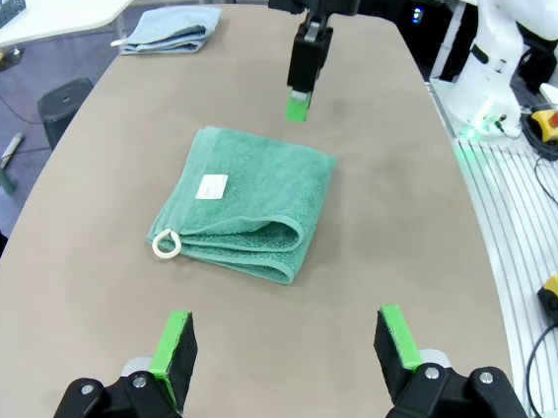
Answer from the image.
distance from camera to pixel x=197, y=168 = 42 centimeters
lens-to-pixel x=501, y=240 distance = 57 centimeters
pixel x=227, y=186 observed depth = 40 centimeters
pixel x=216, y=346 → pixel x=31, y=324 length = 20 centimeters
